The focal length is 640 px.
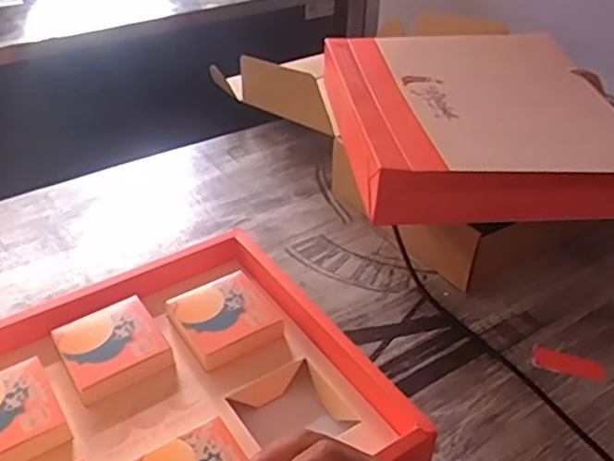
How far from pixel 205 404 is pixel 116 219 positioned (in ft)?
1.181

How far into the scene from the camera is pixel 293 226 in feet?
2.698

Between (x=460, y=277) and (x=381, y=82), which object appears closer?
(x=460, y=277)

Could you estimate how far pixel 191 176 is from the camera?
0.886 m

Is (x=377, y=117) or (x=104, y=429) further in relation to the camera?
(x=377, y=117)

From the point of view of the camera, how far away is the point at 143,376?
569 mm

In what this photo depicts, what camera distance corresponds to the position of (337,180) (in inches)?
34.23

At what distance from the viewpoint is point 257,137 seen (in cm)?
100.7

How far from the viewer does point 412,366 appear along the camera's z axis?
2.101 feet

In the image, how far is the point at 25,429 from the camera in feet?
1.667

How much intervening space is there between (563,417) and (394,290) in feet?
0.737

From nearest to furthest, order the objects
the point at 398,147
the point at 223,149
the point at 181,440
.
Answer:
the point at 181,440, the point at 398,147, the point at 223,149

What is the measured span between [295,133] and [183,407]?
55.5cm

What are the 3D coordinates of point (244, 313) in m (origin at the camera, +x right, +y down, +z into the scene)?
(-0.061, 0.080, 0.617)

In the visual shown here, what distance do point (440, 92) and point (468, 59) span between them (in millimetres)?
76

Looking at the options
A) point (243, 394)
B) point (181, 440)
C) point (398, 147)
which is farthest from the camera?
point (398, 147)

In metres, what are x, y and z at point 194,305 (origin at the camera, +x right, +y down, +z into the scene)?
(-0.111, 0.075, 0.629)

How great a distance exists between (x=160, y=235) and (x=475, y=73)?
1.526 feet

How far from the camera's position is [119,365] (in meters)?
0.568

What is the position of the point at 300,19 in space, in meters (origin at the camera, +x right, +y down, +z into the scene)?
(-0.013, -0.455, 1.374)

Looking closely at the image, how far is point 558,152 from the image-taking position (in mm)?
791

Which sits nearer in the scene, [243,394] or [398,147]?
[243,394]

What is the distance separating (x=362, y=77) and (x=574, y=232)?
0.332 metres
